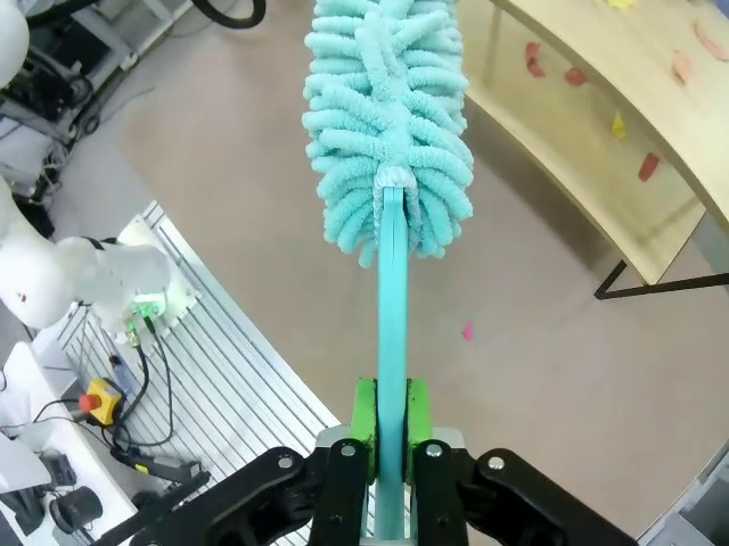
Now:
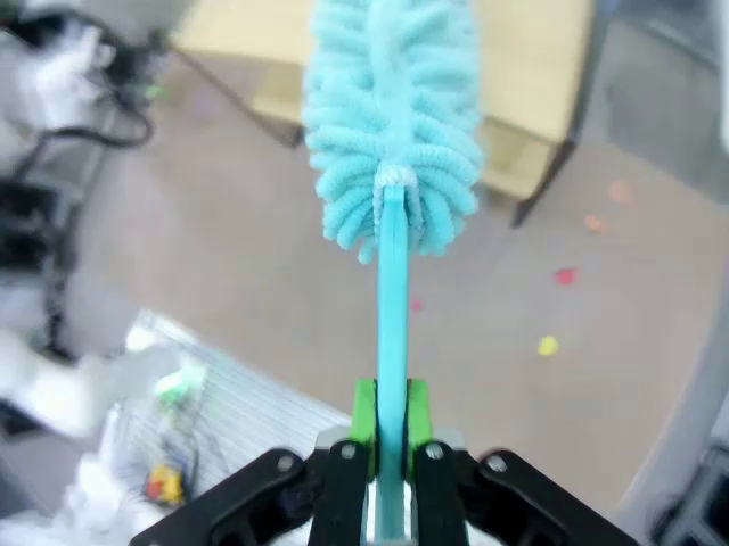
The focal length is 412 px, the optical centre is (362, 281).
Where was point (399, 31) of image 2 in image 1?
moved
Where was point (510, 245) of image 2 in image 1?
[584, 314]
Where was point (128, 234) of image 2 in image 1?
[174, 118]
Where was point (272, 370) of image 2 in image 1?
[279, 335]
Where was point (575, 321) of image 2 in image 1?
[608, 415]
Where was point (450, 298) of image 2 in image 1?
[504, 342]
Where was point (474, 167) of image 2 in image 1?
moved
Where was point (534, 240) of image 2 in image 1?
[607, 320]
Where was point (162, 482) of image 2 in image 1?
[97, 397]
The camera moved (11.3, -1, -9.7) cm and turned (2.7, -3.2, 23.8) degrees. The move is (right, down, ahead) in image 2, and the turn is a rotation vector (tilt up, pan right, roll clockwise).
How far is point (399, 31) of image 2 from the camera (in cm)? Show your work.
Match in image 1: it moved, so can't triangulate
Depth by eye ≈ 12.2 cm
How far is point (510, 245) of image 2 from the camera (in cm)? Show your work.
Match in image 1: (584, 314)
Lens distortion: too large to triangulate
Depth by eye ≈ 60.8 cm
